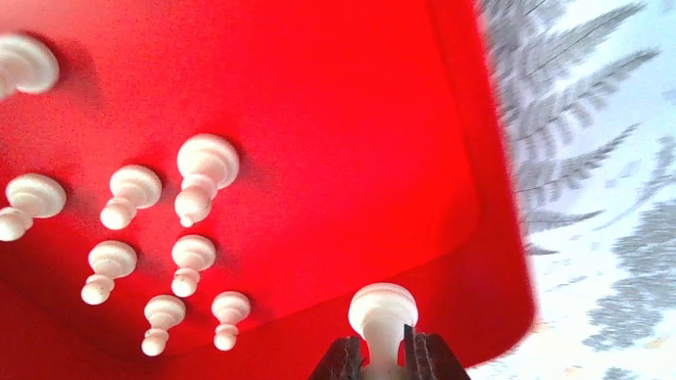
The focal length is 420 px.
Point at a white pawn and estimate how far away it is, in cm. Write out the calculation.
Location: (34, 193)
Edges: (8, 183), (32, 220)
Size in pixels = √((32 − 8)² + (220 − 183)²) = 44 px
Physical size ≈ 1.4 cm
Distance from the camera = focal length × physical size / size in pixels = 420 × 1.4 / 44 = 13.4 cm
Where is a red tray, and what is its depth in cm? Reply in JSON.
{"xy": [316, 64], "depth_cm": 13.1}
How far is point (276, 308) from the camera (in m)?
0.191
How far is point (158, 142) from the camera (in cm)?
13.8
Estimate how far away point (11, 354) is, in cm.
15.2
